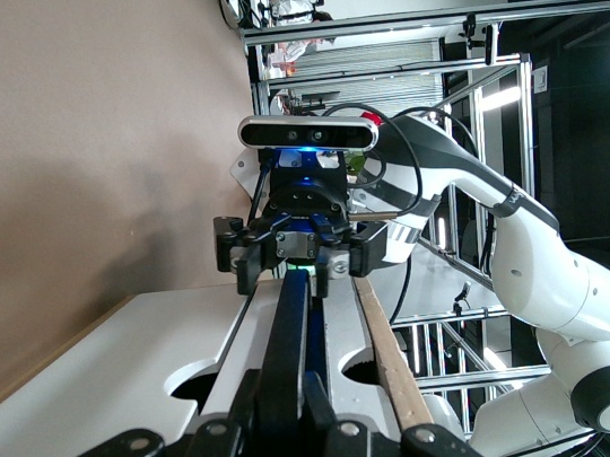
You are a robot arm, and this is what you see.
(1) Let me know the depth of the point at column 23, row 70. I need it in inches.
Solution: roughly 11.1 inches
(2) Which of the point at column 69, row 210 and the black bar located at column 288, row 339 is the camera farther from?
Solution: the point at column 69, row 210
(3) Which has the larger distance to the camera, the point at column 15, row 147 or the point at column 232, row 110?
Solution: the point at column 232, row 110
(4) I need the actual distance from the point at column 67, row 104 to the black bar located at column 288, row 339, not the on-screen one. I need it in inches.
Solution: roughly 10.7 inches
